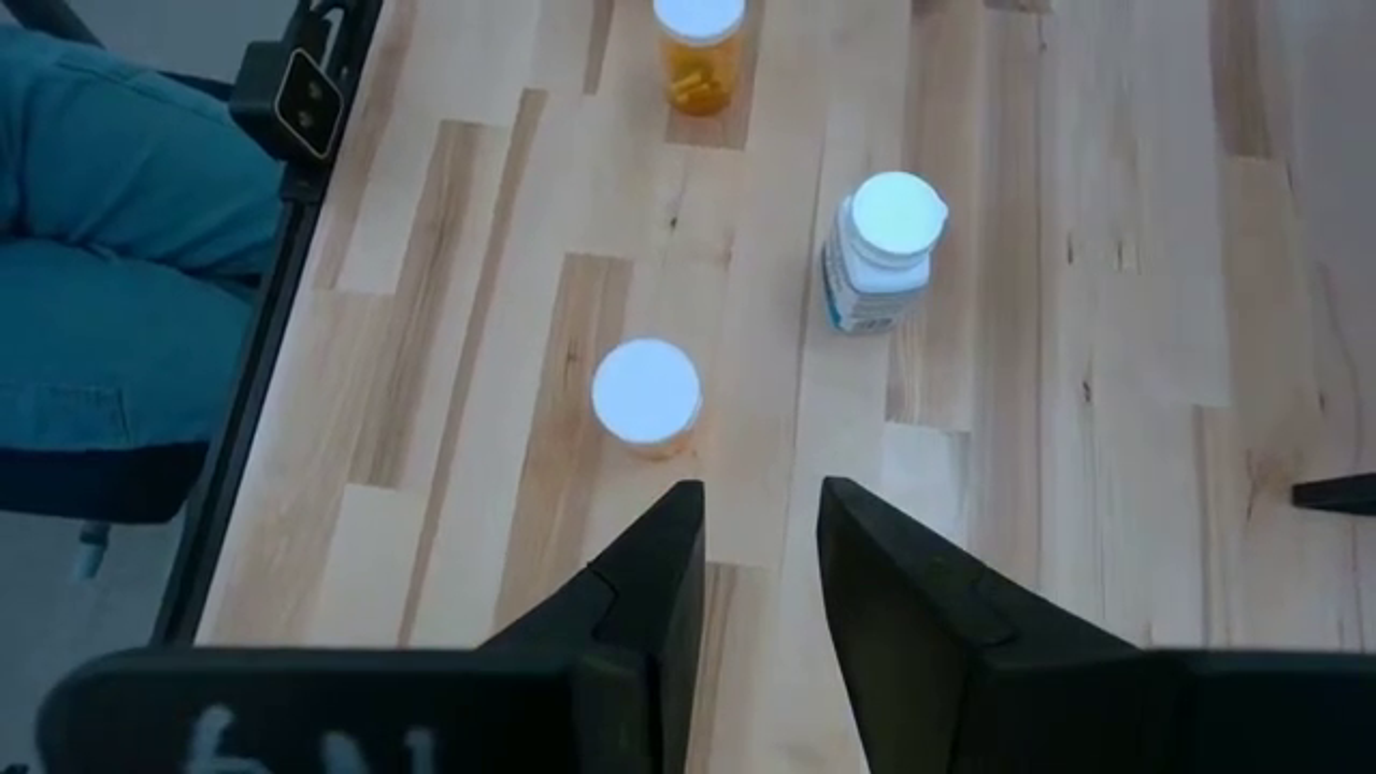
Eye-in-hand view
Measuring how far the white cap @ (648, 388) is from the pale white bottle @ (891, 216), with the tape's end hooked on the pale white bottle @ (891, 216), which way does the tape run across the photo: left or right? left
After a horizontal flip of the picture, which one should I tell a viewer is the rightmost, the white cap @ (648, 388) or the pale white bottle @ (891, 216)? the white cap
